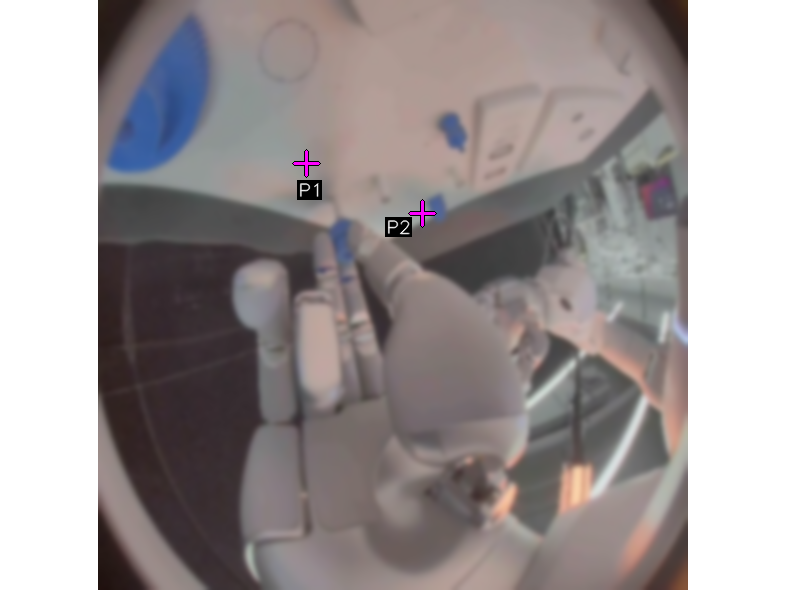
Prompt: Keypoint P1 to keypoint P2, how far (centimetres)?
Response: 17.6 cm

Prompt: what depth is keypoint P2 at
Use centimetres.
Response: 23.8 cm

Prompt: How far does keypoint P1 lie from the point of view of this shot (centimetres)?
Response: 9.4 cm

